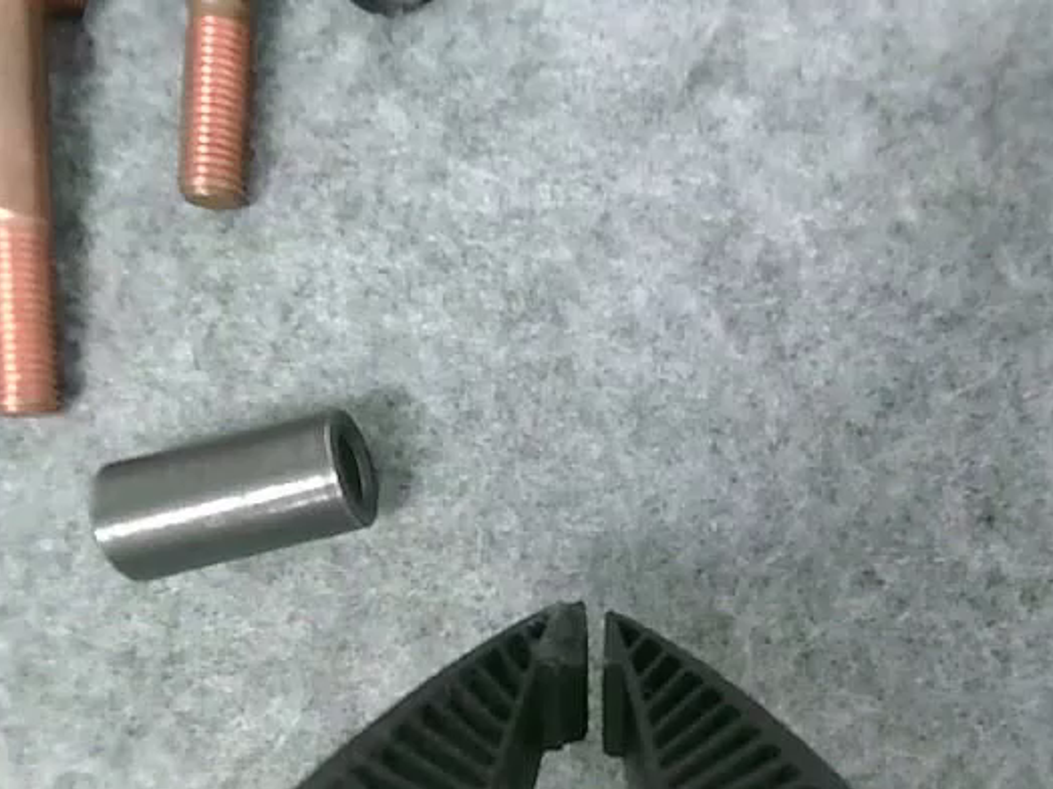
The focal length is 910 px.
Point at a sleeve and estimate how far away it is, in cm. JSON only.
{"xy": [236, 492], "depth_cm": 12.5}
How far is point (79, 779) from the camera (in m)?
0.14
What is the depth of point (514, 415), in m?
0.14
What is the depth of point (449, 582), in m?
0.14
